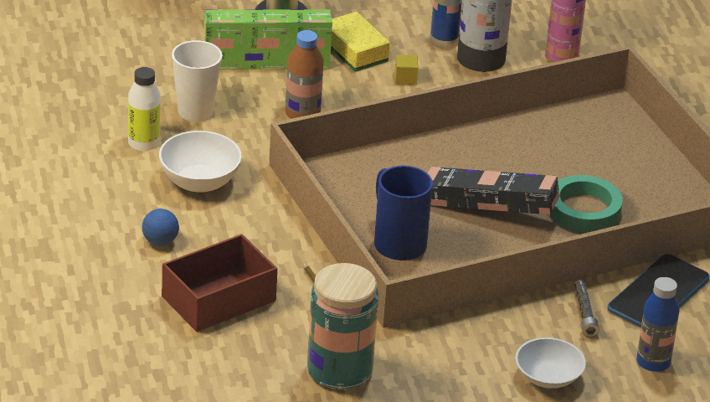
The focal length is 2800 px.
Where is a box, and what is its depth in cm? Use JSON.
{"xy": [264, 35], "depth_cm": 427.7}
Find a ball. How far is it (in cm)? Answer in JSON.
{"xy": [160, 227], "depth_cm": 391.6}
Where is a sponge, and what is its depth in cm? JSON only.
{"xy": [358, 42], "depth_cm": 432.1}
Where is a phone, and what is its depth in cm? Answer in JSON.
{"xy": [644, 286], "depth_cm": 392.4}
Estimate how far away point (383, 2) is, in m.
4.485
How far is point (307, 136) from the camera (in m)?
4.107
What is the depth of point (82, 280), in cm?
387.9
